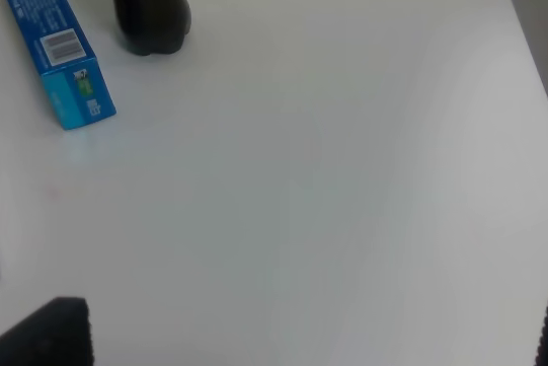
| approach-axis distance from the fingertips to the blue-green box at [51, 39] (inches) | 14 |
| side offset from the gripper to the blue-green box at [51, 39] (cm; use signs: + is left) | 19 |
